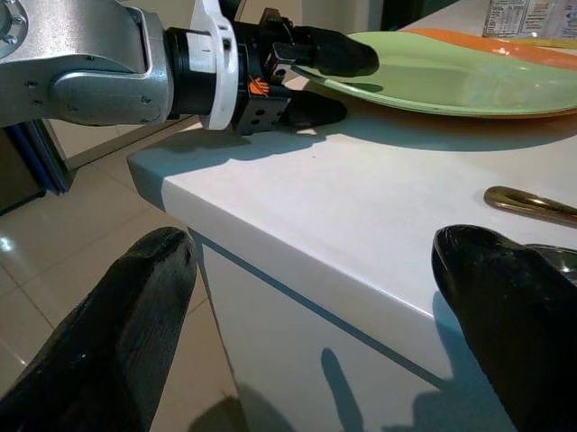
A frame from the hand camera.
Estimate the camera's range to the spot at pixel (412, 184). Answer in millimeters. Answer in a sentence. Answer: The estimated depth of the spot at pixel (412, 184) from the camera is 201 millimeters.
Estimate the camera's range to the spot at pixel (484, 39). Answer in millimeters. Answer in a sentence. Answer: The estimated depth of the spot at pixel (484, 39) from the camera is 366 millimeters.
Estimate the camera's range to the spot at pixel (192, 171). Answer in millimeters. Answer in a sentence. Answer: The estimated depth of the spot at pixel (192, 171) from the camera is 223 millimeters.
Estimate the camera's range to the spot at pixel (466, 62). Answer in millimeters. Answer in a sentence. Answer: The estimated depth of the spot at pixel (466, 62) from the camera is 339 millimeters.
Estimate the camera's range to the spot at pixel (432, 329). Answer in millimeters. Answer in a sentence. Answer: The estimated depth of the spot at pixel (432, 329) from the camera is 134 millimeters.
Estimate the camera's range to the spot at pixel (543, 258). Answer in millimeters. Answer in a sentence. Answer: The estimated depth of the spot at pixel (543, 258) from the camera is 74 millimeters.
